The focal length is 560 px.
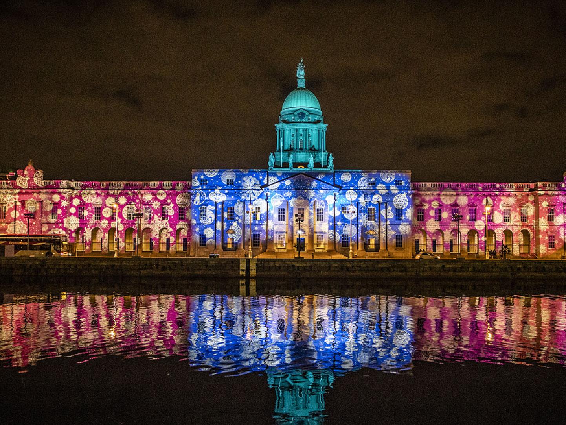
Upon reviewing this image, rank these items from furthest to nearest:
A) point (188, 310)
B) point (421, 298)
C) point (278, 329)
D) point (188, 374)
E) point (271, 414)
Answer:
point (421, 298) > point (188, 310) > point (278, 329) > point (188, 374) > point (271, 414)

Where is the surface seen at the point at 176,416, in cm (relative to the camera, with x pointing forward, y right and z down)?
(1411, -267, 511)

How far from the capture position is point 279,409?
47.7 ft

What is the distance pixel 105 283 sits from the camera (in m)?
44.6

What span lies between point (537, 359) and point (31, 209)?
63.0 metres

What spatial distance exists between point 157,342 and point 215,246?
44.4 metres

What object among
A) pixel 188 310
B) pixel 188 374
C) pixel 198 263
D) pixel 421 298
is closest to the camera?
pixel 188 374

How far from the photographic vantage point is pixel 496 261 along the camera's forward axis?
47.4m

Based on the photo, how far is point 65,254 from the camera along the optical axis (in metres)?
61.6

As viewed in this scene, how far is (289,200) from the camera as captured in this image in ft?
218

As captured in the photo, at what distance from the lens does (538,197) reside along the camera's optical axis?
66555mm

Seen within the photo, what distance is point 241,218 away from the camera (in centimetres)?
6674

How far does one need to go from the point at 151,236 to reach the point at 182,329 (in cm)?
4613

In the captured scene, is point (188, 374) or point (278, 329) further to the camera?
point (278, 329)

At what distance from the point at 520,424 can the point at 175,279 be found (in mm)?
36290

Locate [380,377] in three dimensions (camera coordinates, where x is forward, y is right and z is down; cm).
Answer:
(1725, 301, 510)

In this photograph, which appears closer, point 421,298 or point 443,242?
point 421,298

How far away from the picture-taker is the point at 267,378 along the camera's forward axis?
17.1 meters

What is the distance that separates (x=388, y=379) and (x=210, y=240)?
50.6 metres

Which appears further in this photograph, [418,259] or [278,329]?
[418,259]

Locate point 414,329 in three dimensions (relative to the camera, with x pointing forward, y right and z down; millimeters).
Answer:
(24705, 5831, 5187)

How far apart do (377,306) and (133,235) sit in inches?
1767

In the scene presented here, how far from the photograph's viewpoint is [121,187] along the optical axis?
68.7 metres
